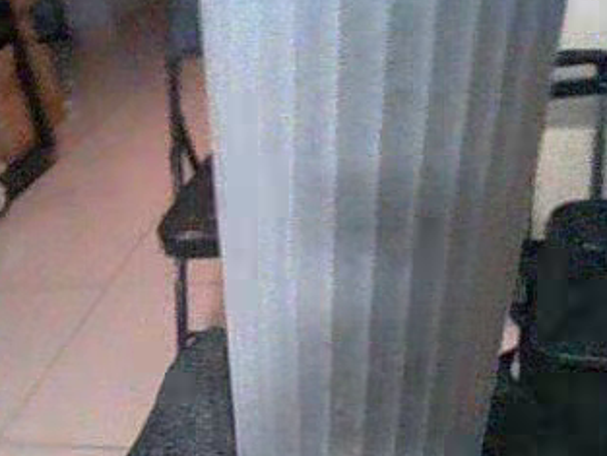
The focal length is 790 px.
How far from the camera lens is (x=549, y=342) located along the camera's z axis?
3.160 feet

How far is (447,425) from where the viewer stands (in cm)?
5.8

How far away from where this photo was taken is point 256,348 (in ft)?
0.193

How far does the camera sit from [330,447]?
0.058 m

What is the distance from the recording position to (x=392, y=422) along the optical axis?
56 mm

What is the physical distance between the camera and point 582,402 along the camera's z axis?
3.121 ft

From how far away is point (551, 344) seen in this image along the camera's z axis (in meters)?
0.959

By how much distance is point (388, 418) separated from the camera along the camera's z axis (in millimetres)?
56
